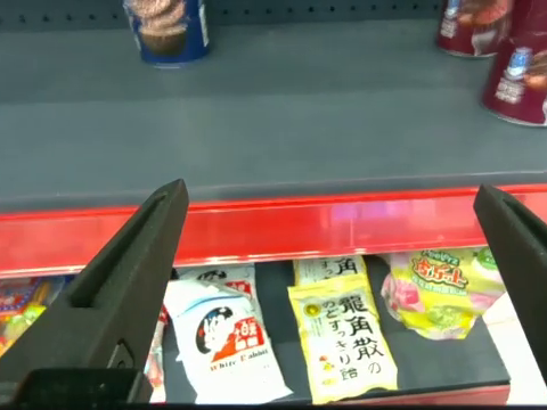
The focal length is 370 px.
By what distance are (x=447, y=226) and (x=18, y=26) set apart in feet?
1.519

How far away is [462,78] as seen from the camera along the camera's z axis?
0.303 metres

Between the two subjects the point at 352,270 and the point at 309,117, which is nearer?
the point at 309,117

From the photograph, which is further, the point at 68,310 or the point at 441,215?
the point at 441,215

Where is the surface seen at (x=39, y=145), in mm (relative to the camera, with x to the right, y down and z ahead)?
(-151, -39, 256)

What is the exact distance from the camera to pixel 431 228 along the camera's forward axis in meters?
0.210

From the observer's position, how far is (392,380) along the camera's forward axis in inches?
18.78

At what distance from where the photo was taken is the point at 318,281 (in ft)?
1.899

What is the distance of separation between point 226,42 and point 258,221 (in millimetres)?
240

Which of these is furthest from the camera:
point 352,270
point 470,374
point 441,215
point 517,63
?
point 352,270

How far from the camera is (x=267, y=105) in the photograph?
28.0 centimetres

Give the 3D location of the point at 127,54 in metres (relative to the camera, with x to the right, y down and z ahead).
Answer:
(-0.136, -0.142, 0.364)

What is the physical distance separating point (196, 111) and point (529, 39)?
0.229 m

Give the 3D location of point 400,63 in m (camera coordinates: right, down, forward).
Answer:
(0.115, -0.127, 0.327)

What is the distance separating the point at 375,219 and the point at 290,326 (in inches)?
14.95

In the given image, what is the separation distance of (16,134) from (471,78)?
1.142 feet

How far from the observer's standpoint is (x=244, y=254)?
0.213 metres

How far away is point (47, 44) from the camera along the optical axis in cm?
38.9

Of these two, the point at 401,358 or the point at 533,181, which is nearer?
the point at 533,181

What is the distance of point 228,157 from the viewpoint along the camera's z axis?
0.232 m

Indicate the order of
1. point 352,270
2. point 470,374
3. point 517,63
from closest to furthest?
point 517,63
point 470,374
point 352,270

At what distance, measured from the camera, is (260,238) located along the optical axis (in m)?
0.210

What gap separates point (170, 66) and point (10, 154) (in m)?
0.144
